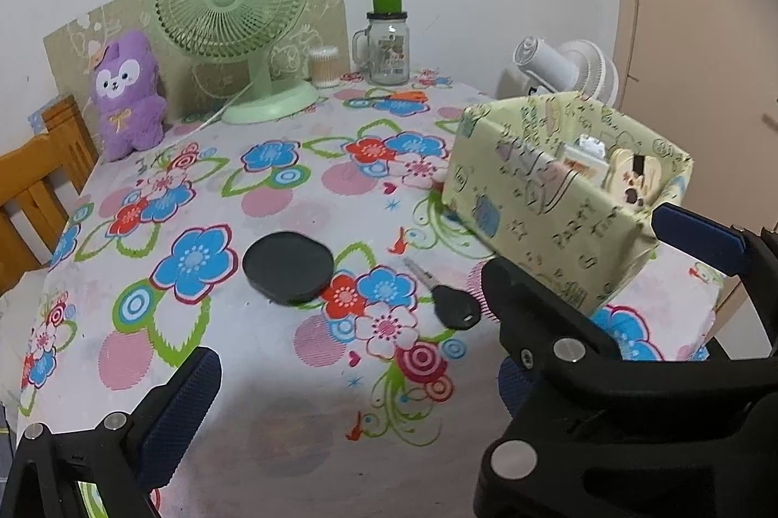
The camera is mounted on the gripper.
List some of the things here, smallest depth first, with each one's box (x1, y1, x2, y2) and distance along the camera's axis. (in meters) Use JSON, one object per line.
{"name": "purple plush toy", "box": [92, 31, 166, 161], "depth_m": 0.416}
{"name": "glass mason jar mug", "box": [351, 11, 410, 86], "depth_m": 0.520}
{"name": "cotton swab container", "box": [309, 45, 341, 89], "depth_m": 0.547}
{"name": "white electric fan", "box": [513, 36, 619, 106], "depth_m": 0.602}

